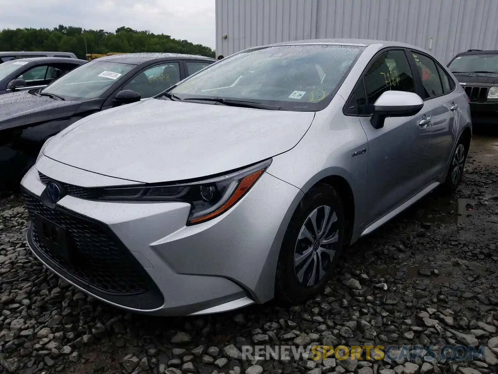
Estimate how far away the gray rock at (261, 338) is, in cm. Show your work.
Opposite edges: (252, 339), (269, 337)
Actual size ~ 8.4 cm
Size in the image = sqrt((269 - 252)**2 + (339 - 337)**2) = 17 px
Focal length ~ 420 px
Depth = focal length * actual size / size in the image = 420 * 8.4 / 17 = 207.5 cm
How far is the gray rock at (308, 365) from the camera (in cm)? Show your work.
Opposite edges: (299, 363), (316, 366)
Actual size ~ 8.1 cm
Size in the image = sqrt((316 - 299)**2 + (366 - 363)**2) = 17 px
Depth = focal length * actual size / size in the image = 420 * 8.1 / 17 = 200.1 cm
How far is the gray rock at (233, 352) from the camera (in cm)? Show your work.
Opposite edges: (227, 345), (240, 359)
Actual size ~ 9.1 cm
Size in the image = sqrt((240 - 227)**2 + (359 - 345)**2) = 19 px
Depth = focal length * actual size / size in the image = 420 * 9.1 / 19 = 201.2 cm
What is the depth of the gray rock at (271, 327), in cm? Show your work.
Opposite edges: (263, 327), (279, 325)
Actual size ~ 8.1 cm
Size in the image = sqrt((279 - 263)**2 + (327 - 325)**2) = 16 px
Depth = focal length * actual size / size in the image = 420 * 8.1 / 16 = 212.6 cm
